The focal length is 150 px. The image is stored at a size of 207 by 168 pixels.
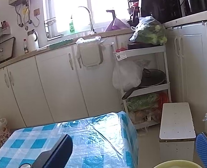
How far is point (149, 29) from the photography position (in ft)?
2.944

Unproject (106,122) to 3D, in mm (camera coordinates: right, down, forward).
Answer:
(6, 132, 514)

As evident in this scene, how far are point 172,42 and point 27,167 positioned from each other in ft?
3.555

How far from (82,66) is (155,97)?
635 mm

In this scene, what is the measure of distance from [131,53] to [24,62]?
3.219 feet

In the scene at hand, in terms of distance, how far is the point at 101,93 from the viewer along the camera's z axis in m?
1.309

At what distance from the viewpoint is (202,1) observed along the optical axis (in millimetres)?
772

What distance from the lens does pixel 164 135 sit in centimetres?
61.4

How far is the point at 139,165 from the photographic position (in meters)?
0.792

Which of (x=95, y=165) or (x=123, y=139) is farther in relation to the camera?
(x=123, y=139)

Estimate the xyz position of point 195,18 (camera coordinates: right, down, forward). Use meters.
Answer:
(0.424, -0.333, 0.593)

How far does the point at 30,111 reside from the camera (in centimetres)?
141.7

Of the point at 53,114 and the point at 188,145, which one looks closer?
the point at 188,145

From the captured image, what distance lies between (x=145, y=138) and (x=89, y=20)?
142.3cm

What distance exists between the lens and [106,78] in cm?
126.7

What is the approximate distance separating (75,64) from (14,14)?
131.2cm

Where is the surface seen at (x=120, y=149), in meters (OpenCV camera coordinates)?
(0.039, 0.167, 0.359)

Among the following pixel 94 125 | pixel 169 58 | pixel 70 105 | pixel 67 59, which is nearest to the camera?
pixel 94 125

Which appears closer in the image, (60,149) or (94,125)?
(60,149)

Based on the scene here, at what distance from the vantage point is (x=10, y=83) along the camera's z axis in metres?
1.344

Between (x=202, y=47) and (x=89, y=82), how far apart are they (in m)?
0.917

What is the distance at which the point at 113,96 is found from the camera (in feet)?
4.282

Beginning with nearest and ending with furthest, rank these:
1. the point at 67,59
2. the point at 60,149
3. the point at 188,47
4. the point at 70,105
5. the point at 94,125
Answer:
1. the point at 60,149
2. the point at 94,125
3. the point at 188,47
4. the point at 67,59
5. the point at 70,105
